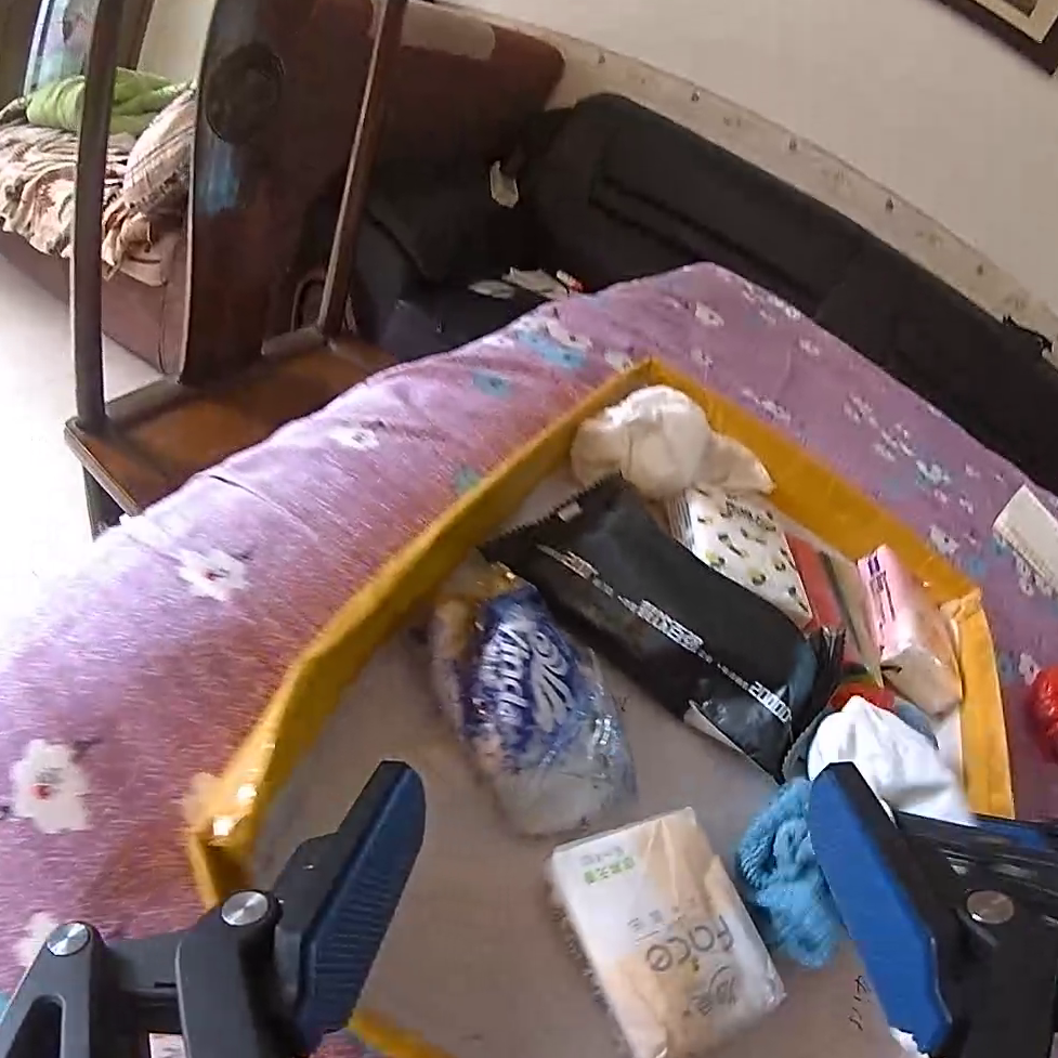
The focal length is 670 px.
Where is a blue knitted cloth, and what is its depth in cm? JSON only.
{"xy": [785, 870], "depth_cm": 16.8}
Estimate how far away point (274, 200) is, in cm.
56.2
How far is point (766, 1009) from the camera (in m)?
0.151
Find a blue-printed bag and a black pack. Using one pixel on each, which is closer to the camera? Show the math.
Blue-printed bag: at (531, 707), depth ≈ 17.7 cm
Black pack: at (677, 626), depth ≈ 22.4 cm
Compare the depths: 17.7 < 22.4
Closer: blue-printed bag
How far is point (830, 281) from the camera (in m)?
1.398
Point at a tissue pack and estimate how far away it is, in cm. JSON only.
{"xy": [671, 935], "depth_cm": 15.5}
